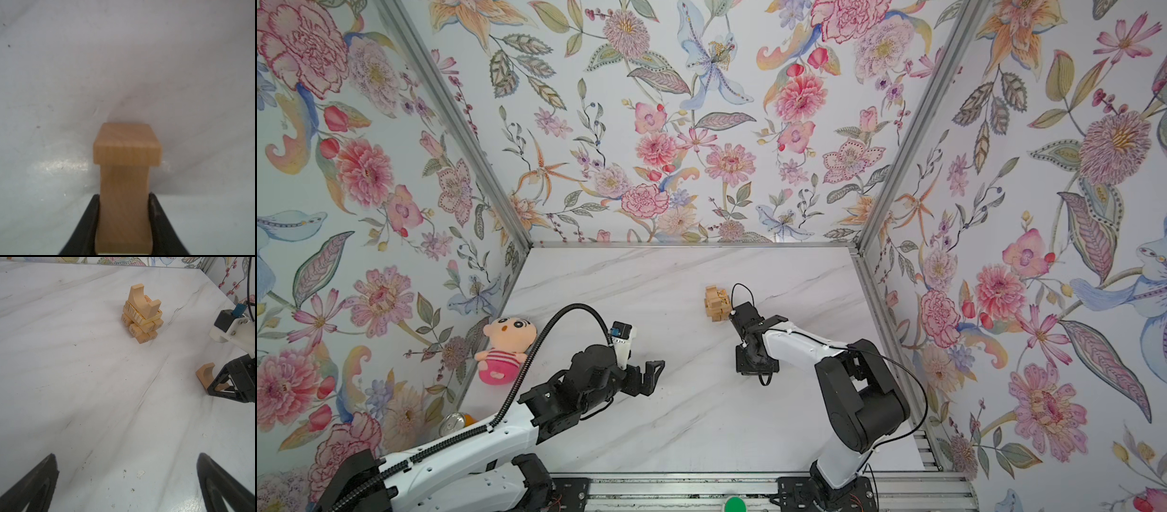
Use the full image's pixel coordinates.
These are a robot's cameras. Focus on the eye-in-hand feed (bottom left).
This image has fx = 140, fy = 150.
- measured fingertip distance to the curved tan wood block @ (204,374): 28.0 centimeters
